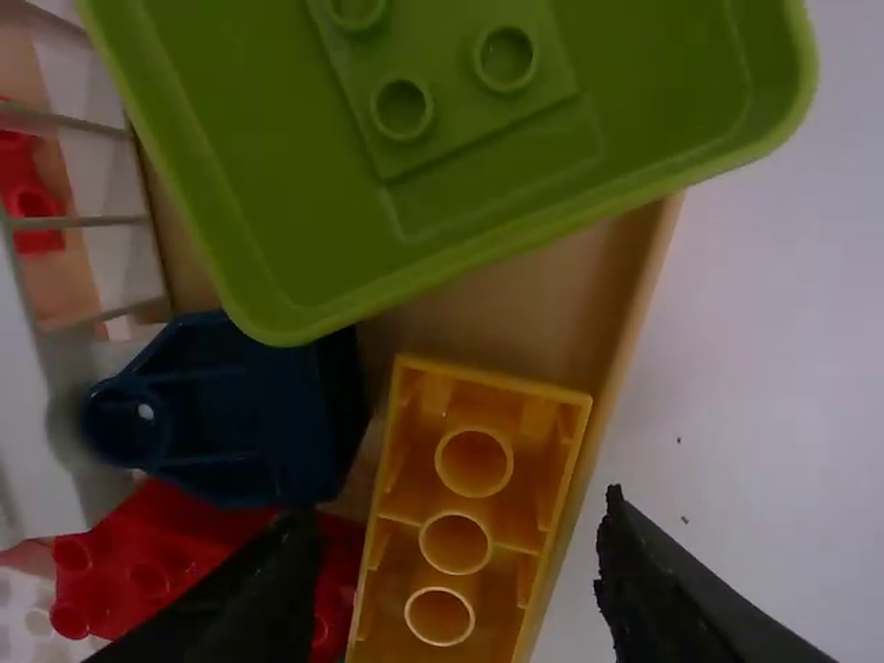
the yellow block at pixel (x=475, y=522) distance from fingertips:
0.2 in
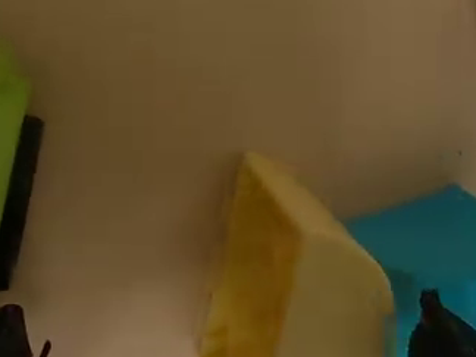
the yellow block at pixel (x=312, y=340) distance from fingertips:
0.7 in
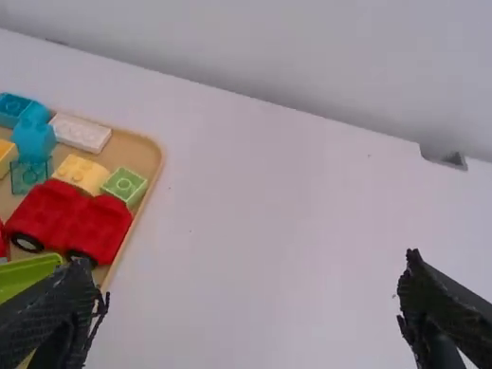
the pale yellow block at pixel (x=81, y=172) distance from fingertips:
12.1 in
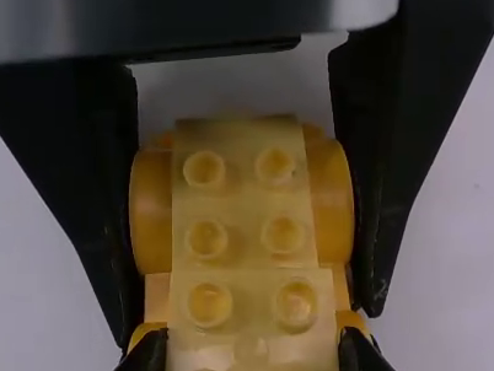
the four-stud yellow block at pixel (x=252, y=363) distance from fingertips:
0.3 in
